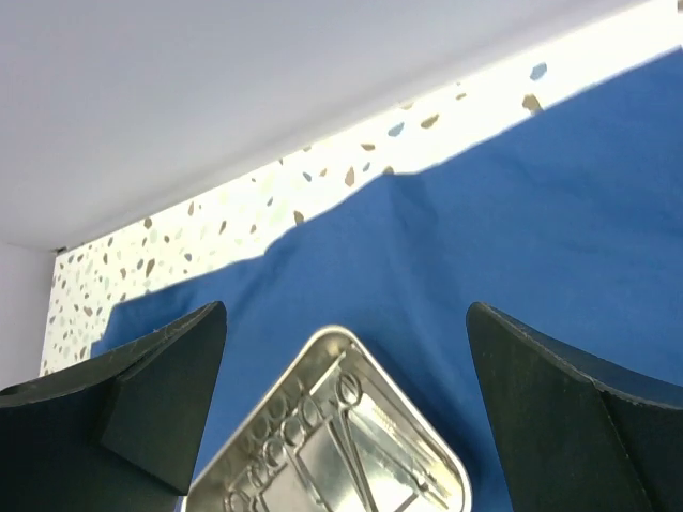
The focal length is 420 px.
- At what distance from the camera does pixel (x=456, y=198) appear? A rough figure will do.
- That's 320 mm.
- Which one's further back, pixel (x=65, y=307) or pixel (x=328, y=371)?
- Looks like pixel (x=65, y=307).
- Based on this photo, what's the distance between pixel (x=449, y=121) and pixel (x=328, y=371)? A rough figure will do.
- The distance is about 231 mm.
